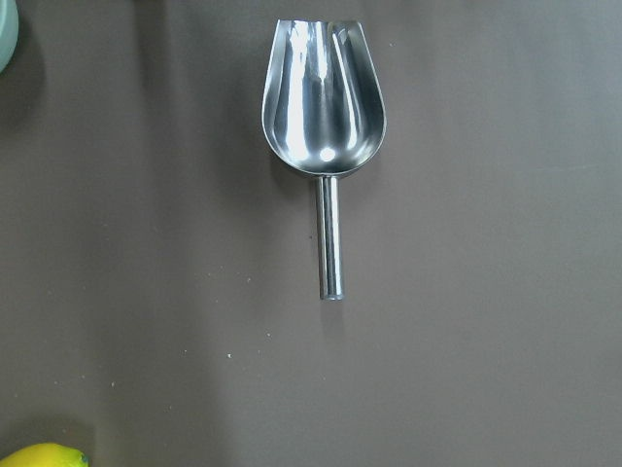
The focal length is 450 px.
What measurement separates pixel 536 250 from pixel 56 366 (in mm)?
422

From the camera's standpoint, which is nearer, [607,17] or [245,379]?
[245,379]

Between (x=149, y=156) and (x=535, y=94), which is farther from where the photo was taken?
(x=535, y=94)

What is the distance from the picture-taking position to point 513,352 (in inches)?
15.65

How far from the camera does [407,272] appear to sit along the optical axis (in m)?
0.39

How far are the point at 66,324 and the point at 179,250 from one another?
0.357 feet

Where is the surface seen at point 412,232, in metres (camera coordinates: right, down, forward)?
(0.088, 0.000, 0.393)

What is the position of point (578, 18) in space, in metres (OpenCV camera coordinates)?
(0.244, -0.195, 0.410)

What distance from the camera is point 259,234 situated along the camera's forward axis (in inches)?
15.05

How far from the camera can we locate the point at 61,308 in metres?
0.37

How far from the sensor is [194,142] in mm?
380

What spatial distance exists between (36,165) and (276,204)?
199 mm

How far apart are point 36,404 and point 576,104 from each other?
533mm

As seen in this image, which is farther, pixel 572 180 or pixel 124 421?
pixel 572 180

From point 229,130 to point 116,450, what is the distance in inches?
11.09

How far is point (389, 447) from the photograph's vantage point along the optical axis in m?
0.39

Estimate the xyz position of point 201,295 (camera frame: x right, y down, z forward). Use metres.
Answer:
(-0.093, 0.053, 0.377)

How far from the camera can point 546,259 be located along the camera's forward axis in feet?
1.32

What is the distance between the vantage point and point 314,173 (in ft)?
1.11

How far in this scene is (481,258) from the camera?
397 millimetres

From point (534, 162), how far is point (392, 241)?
0.485 ft
